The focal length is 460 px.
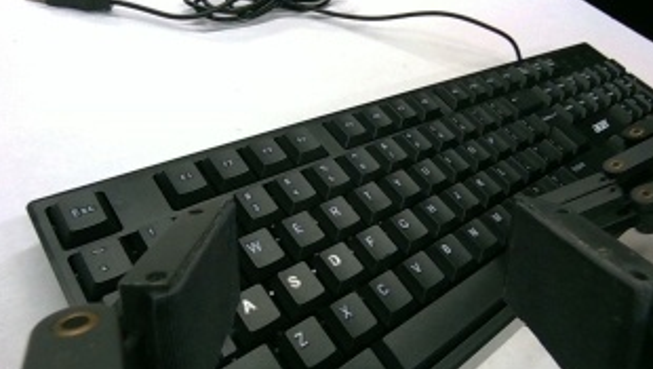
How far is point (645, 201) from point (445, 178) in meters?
0.08

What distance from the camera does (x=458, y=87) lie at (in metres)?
0.28

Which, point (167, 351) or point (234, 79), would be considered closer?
point (167, 351)

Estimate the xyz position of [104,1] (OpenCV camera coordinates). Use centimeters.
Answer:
(-13.1, -10.8, 27.5)

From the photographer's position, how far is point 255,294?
15.5 centimetres

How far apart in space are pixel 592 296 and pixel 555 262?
0.034ft

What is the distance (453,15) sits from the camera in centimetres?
34.6

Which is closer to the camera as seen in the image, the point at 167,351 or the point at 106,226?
the point at 167,351

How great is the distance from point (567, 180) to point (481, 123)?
56 millimetres

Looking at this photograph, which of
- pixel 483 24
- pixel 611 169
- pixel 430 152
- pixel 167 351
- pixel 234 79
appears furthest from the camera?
pixel 483 24

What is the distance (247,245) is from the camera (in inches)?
6.53

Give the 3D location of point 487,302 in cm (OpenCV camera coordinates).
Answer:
(6.4, 4.7, 18.0)

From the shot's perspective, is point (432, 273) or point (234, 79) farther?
point (234, 79)

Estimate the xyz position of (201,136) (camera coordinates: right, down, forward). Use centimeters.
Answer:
(-6.2, -2.4, 22.9)

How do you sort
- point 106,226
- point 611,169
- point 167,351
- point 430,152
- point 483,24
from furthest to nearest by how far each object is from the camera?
1. point 483,24
2. point 430,152
3. point 611,169
4. point 106,226
5. point 167,351

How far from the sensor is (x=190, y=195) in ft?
0.58

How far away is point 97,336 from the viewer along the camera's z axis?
0.06 metres

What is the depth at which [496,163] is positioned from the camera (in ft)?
0.78

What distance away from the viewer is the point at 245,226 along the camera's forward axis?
0.17m

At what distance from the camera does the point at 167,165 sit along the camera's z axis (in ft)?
0.60

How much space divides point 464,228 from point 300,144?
8.2 centimetres

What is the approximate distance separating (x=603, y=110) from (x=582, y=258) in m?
0.29

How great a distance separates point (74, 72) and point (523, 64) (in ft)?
0.94
